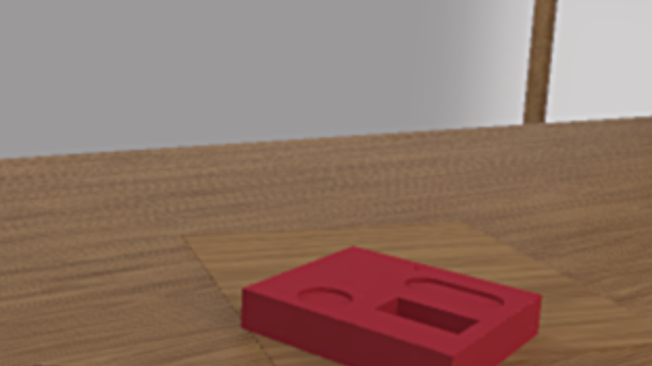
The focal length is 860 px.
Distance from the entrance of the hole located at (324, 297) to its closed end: 0.3 cm
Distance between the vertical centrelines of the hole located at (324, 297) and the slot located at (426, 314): 6.1 cm
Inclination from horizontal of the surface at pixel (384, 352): 90°
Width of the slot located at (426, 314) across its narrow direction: 2.8 cm
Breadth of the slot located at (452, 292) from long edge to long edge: 3.0 cm
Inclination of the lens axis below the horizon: 13°
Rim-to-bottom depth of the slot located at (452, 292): 0.3 cm
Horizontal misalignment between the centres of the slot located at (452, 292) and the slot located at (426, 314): 4.6 cm
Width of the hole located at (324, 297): 3.4 cm
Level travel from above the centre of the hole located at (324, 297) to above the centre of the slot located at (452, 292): 8.2 cm
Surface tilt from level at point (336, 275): 0°
